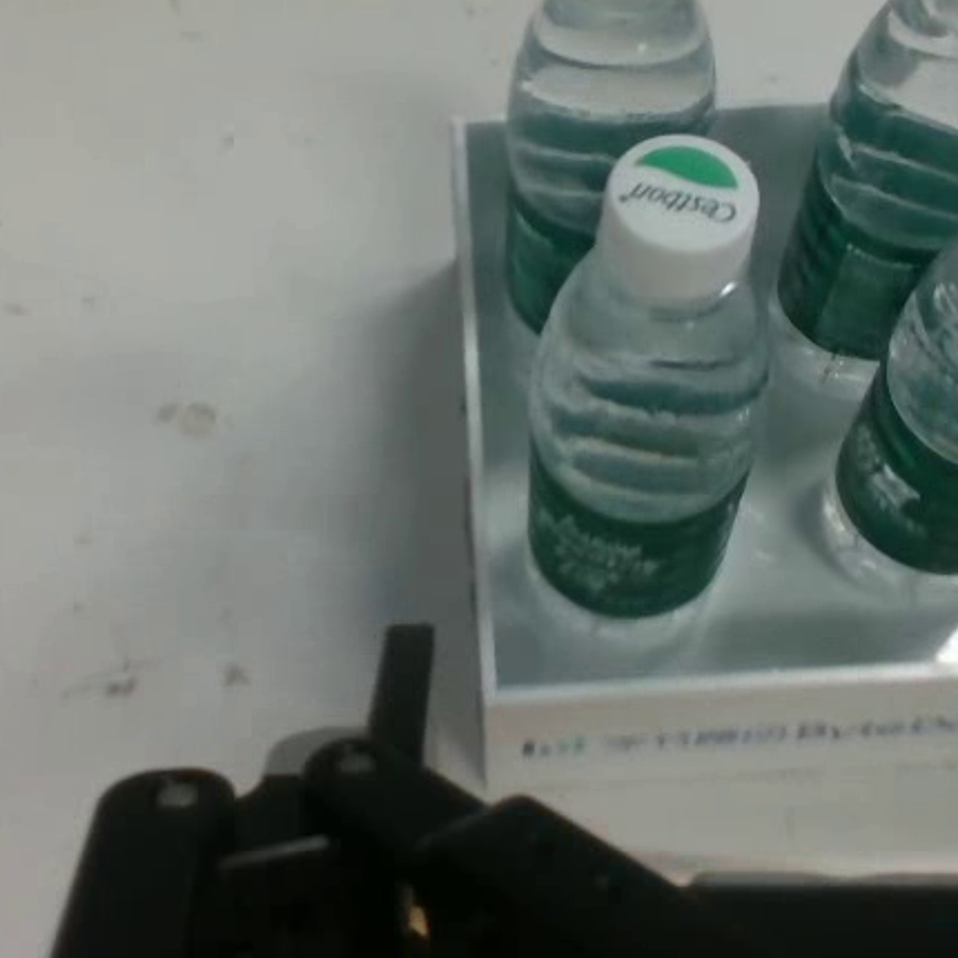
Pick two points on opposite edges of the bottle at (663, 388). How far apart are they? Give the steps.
Actual span ≈ 5.6 cm
Opposite edges: (536, 367), (758, 405)
Span in the image = √((758 - 536)² + (405 - 367)²) = 225 px
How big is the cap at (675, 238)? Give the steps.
Actual span ≈ 3.7 cm
Opposite edges: (664, 300), (694, 136)
Span in the image = √((694 - 664)² + (300 - 136)²) = 167 px
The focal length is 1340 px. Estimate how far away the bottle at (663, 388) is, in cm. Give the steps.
Depth = focal length · actual span / span in the image = 1340 · 5.6 / 225 = 33.4 cm
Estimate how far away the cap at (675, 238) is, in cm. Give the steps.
Depth = focal length · actual span / span in the image = 1340 · 3.7 / 167 = 29.7 cm
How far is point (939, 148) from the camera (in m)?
0.366
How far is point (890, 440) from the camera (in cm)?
37.3
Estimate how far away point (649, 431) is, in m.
0.328
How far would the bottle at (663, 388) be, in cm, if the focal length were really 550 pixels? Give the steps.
Depth = focal length · actual span / span in the image = 550 · 5.6 / 225 = 13.7 cm
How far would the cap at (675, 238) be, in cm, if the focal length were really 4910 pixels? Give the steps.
Depth = focal length · actual span / span in the image = 4910 · 3.7 / 167 = 108.8 cm
